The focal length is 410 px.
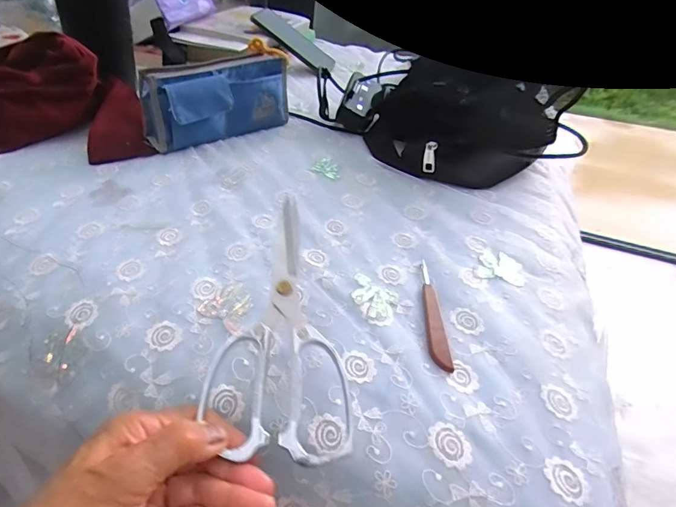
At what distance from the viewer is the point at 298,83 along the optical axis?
71.8cm

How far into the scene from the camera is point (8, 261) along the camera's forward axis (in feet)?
1.00

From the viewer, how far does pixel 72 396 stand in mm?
264

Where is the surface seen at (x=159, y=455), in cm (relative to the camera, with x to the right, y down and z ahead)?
(-8.7, 9.8, 19.1)

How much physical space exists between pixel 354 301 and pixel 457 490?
0.459 ft

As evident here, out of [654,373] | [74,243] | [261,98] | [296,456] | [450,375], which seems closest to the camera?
[296,456]

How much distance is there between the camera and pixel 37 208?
0.36m

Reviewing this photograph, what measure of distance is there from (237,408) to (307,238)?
17.5 cm

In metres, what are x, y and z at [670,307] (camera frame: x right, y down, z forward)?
(1.123, 0.182, 1.582)

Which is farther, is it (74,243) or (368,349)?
(74,243)

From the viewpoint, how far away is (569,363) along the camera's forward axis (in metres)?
0.33

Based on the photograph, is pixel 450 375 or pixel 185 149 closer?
pixel 450 375

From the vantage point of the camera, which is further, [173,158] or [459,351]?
[173,158]

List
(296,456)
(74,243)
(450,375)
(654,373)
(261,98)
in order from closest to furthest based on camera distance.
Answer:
(296,456) → (450,375) → (74,243) → (261,98) → (654,373)

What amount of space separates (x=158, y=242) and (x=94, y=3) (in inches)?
14.75

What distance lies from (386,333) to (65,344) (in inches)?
9.20

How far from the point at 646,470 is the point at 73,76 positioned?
1464 millimetres

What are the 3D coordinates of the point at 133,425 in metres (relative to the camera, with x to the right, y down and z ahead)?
(-0.111, 0.093, 0.211)

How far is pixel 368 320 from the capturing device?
31.9cm

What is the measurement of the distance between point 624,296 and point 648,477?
64.1 centimetres

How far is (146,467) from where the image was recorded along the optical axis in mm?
186

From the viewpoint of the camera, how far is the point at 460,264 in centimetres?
38.8

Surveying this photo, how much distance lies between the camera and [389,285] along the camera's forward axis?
1.165ft
